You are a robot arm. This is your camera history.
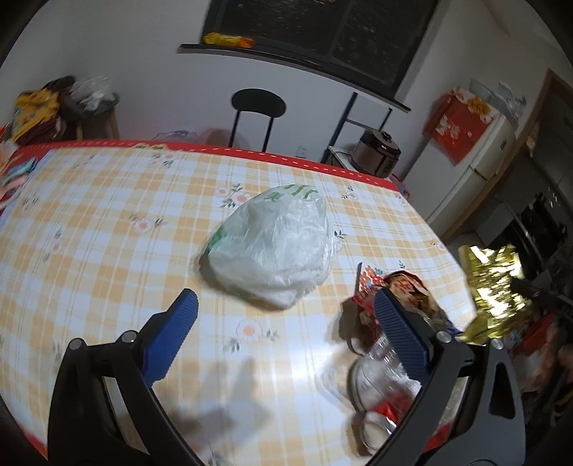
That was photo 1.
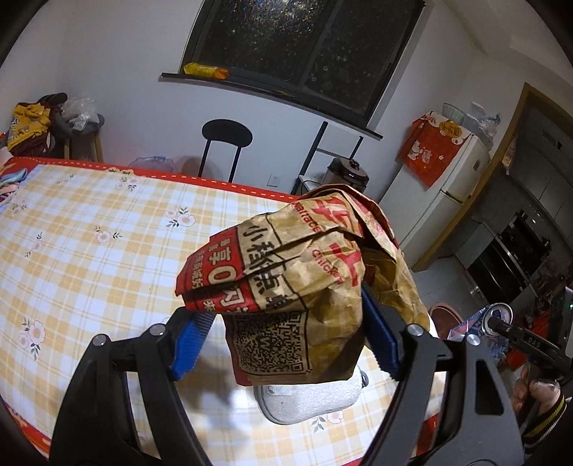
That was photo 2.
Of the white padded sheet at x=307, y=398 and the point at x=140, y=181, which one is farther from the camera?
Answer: The point at x=140, y=181
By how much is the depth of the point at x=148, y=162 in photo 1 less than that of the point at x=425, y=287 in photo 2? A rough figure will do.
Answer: 1494 millimetres
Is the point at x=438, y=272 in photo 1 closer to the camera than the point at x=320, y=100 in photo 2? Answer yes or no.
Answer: Yes
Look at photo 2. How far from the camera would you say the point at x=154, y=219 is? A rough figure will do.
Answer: 392 millimetres
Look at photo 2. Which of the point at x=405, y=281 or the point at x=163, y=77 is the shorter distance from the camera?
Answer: The point at x=405, y=281
